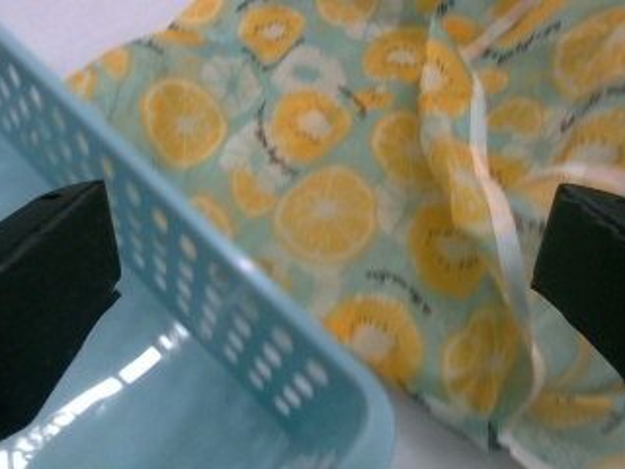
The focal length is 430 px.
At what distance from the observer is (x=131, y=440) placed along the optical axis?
0.547 ft

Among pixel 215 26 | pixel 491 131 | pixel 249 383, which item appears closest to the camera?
pixel 249 383

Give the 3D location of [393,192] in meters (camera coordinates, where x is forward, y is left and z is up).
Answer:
(0.212, -0.040, 0.021)

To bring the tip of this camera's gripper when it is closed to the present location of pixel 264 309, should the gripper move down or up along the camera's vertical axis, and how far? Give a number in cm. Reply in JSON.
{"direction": "down", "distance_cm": 2.8}

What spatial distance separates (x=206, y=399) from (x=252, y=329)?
5.9cm

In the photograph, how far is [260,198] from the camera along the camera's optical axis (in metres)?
0.224

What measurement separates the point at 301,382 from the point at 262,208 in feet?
0.339

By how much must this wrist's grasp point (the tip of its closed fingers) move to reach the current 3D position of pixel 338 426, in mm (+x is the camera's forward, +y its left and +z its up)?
(26, -7, -65)

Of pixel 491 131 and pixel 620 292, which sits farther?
pixel 491 131

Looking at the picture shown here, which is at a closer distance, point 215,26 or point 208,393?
point 208,393

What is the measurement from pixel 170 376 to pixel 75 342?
0.120 meters

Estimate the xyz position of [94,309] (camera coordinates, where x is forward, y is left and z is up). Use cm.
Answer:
(7.8, 4.1, -1.4)

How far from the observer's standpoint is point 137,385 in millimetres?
178

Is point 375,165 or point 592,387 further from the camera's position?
point 375,165

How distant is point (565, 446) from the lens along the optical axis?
0.178 metres

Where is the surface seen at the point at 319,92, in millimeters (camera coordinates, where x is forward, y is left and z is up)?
(248, -4, 83)

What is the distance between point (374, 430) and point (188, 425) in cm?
9.6

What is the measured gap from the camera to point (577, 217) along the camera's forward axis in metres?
0.076

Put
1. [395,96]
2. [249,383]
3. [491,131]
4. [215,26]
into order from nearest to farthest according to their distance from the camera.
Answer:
[249,383]
[491,131]
[395,96]
[215,26]

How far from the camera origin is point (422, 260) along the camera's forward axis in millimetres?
198

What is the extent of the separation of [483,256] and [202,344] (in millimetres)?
126

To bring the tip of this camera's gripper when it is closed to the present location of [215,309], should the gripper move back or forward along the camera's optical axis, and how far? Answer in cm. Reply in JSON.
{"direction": "forward", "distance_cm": 5.0}

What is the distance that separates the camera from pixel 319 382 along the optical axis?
0.445ft

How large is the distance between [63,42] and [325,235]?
21.9cm

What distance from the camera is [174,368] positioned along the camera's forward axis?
185mm

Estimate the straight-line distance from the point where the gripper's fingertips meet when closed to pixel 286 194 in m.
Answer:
0.120

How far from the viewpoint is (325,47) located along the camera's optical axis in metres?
0.268
